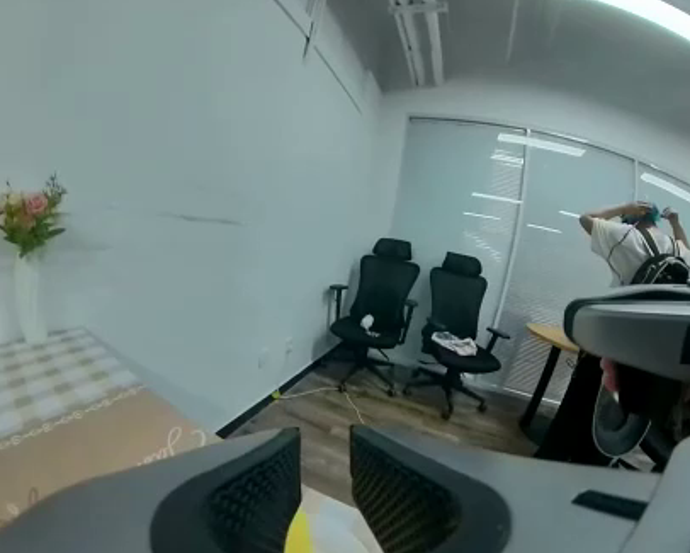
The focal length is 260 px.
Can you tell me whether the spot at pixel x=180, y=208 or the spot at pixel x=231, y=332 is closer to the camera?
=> spot at pixel x=180, y=208
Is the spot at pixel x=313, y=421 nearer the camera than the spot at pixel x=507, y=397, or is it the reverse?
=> spot at pixel x=313, y=421
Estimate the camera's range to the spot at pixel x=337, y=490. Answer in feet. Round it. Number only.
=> 3
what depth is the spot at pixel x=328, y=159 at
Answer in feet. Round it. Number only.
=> 5
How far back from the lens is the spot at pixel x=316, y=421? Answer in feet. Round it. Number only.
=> 4
